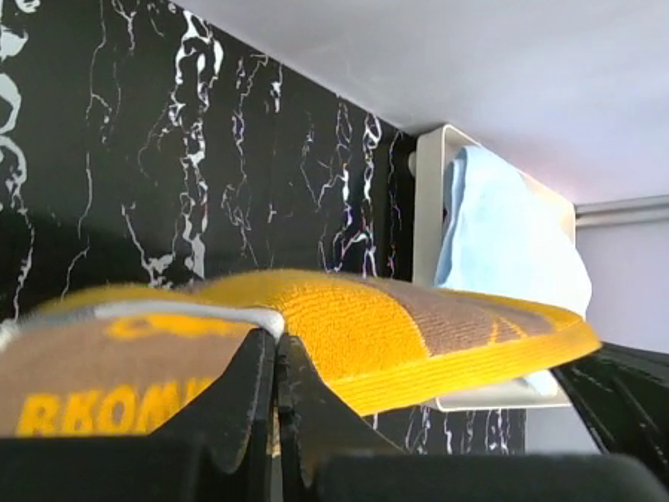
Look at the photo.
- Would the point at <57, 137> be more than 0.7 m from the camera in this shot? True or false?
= False
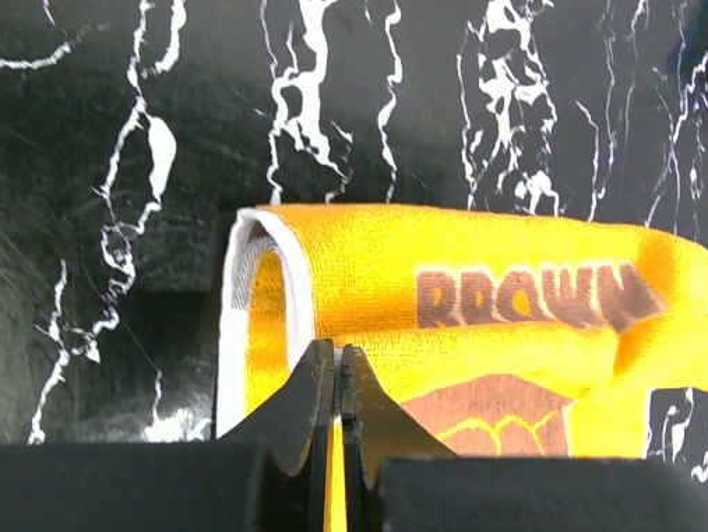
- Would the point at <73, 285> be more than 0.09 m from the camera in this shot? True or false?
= True
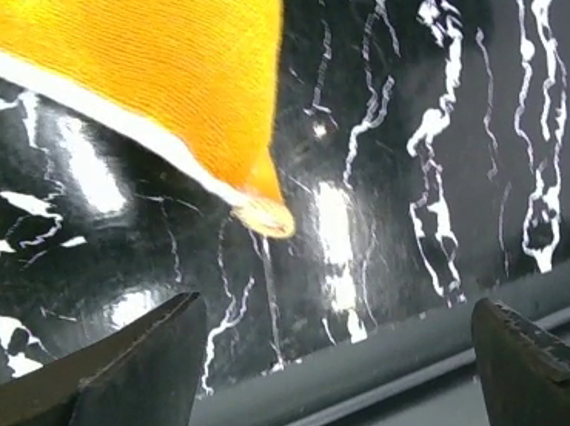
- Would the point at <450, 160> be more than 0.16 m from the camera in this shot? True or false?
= True
